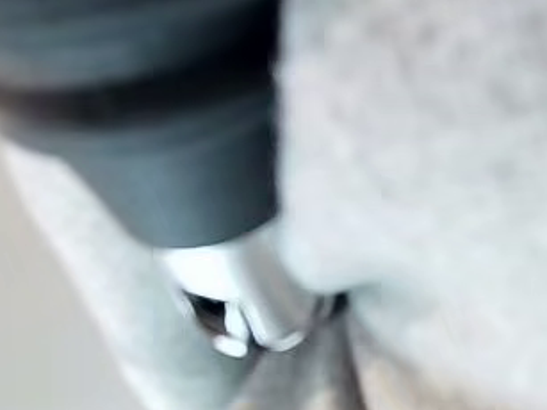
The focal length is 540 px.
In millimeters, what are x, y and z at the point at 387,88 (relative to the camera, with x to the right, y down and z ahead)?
(11, -11, 50)

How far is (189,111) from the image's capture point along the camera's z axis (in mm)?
55

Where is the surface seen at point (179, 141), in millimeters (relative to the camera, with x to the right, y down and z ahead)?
(-9, -7, 57)

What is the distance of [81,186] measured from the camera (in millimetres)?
73

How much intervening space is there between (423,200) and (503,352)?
2.0cm

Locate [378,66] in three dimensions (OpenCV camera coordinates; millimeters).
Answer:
(10, -13, 50)

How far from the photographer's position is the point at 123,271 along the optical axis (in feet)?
0.299

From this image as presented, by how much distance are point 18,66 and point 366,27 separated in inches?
1.34

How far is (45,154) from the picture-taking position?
0.206 feet

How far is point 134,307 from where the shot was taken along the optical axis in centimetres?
9.8

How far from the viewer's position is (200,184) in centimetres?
6.4

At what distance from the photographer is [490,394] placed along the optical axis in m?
0.060

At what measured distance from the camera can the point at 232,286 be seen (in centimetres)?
8.5

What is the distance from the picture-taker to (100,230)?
0.081 meters

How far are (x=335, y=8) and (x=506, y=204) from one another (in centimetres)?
2.5

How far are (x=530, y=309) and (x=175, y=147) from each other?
0.040 m
